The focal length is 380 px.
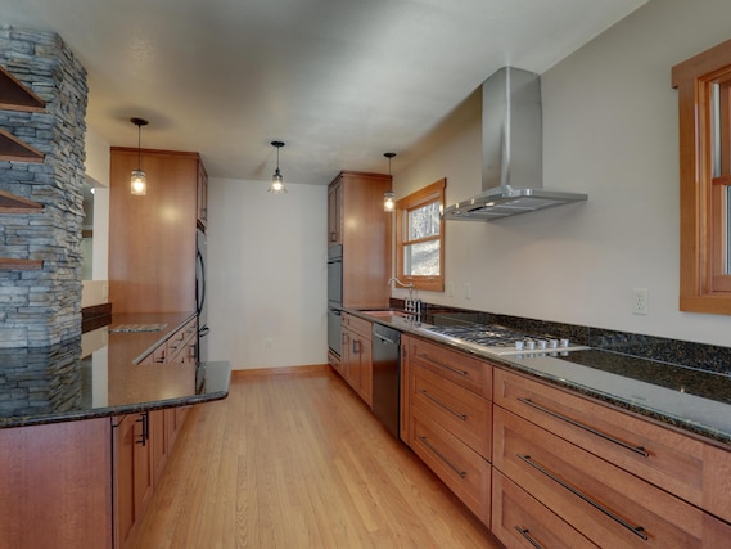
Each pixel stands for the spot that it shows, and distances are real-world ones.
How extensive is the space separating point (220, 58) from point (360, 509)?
2.56 m

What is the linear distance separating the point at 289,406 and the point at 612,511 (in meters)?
2.89

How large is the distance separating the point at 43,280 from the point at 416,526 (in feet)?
7.32

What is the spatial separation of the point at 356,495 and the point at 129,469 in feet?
4.06

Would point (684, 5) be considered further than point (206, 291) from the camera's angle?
No

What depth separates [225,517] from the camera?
1971 millimetres

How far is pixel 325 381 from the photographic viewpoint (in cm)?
447

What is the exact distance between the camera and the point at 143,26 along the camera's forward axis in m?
1.84

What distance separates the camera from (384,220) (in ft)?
14.8

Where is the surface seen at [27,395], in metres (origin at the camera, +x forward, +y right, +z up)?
(1.23, -1.08, -0.39)

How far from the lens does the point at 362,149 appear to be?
11.9ft

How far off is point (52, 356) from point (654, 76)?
2965 mm

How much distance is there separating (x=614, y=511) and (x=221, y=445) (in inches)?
97.8

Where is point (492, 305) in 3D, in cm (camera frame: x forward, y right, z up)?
(275, 92, -22)

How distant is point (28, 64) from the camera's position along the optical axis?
6.28 feet

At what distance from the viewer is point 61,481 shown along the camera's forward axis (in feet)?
3.73

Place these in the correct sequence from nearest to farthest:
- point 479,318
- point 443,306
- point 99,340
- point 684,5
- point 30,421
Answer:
point 30,421
point 684,5
point 99,340
point 479,318
point 443,306

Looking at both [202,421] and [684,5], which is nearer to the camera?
[684,5]

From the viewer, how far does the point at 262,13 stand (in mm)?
1733

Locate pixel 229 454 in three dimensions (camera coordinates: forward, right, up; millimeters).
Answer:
(2650, -942, -1246)

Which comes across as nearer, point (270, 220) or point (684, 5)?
point (684, 5)

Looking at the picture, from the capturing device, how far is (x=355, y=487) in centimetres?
225

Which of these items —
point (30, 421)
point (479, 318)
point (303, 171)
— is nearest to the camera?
point (30, 421)
